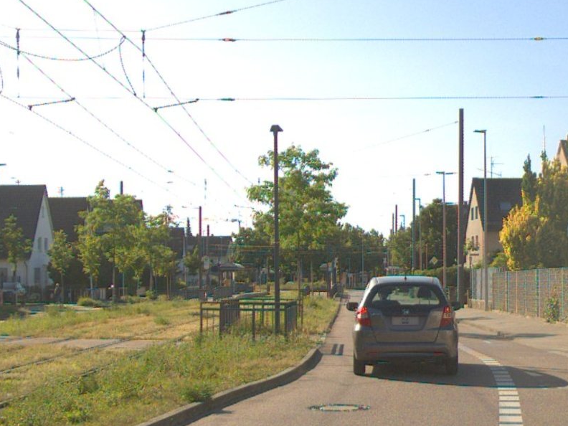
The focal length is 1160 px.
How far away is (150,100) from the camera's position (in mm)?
29648

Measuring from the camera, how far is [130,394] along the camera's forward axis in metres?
14.3

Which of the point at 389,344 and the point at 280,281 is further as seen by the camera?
the point at 280,281

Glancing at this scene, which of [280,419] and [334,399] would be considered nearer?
[280,419]

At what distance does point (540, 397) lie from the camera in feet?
47.2

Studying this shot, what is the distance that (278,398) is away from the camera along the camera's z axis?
14.6 m

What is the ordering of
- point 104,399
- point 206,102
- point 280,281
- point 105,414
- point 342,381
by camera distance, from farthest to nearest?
point 206,102 > point 280,281 > point 342,381 > point 104,399 > point 105,414

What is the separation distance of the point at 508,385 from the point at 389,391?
1867 mm

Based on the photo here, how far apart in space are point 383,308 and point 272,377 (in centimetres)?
306

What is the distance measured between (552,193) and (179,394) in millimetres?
42061

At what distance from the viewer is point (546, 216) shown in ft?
177

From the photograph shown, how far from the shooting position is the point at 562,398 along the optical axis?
564 inches

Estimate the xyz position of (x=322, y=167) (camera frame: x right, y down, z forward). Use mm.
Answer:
(1392, -1542, 41690)

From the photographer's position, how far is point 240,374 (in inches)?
666

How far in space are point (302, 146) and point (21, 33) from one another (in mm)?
14591

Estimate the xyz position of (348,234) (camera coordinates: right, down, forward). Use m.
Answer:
(3.14, 0.99, 56.48)

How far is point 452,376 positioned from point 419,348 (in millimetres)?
879

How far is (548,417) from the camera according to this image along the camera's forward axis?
12443 mm

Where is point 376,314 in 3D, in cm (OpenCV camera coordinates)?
(138, 145, 1728)

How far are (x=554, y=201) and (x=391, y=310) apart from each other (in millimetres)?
38299

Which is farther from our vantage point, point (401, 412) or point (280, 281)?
point (280, 281)

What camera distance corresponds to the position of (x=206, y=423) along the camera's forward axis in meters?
12.3

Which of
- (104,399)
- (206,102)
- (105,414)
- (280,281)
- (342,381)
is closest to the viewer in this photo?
(105,414)
